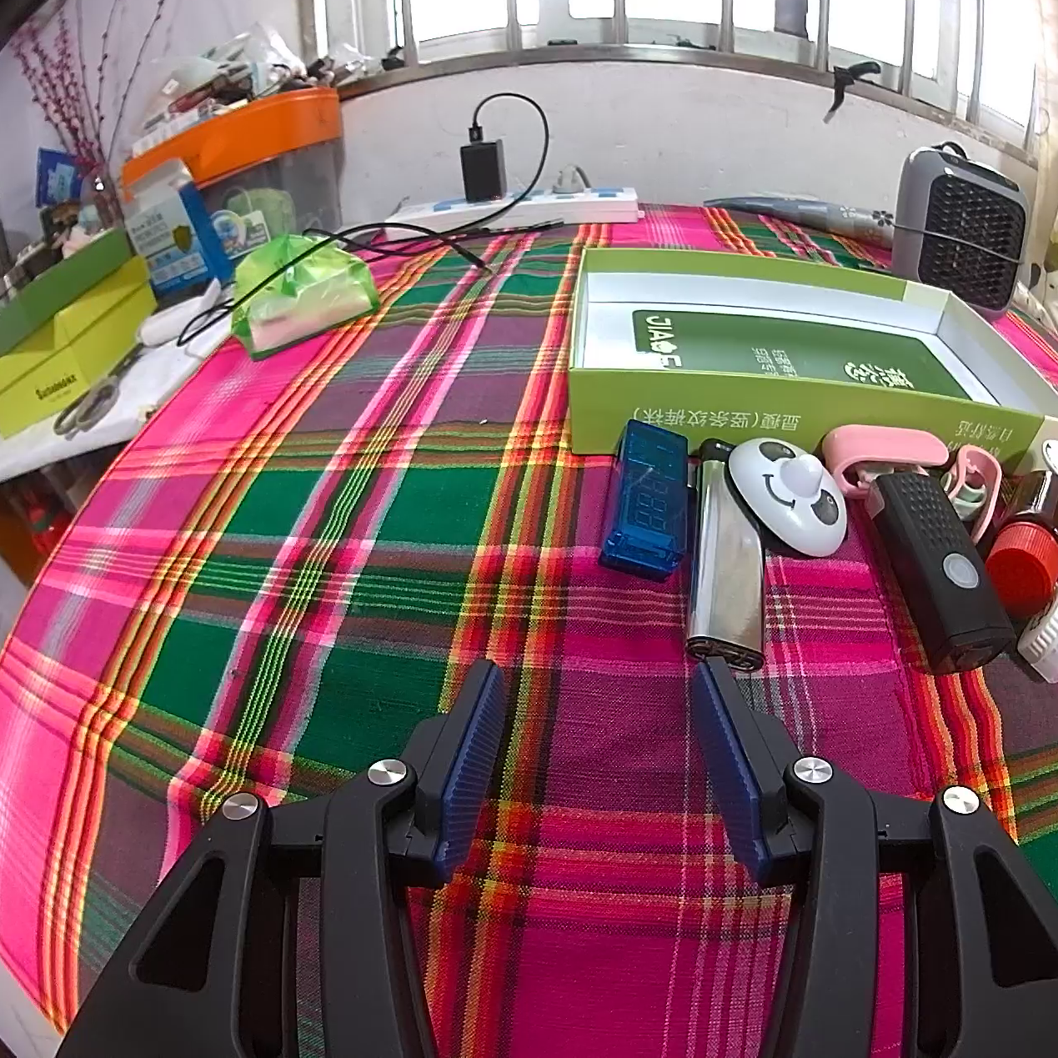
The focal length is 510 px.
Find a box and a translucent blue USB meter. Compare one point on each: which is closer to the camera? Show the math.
Box: at (734, 348), depth ≈ 23.9 cm
Translucent blue USB meter: at (646, 495), depth ≈ 14.9 cm
Comparison: 14.9 < 23.9
Closer to the camera: translucent blue USB meter
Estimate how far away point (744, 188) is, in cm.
57.0
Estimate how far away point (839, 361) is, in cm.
23.6
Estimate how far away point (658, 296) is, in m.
0.28
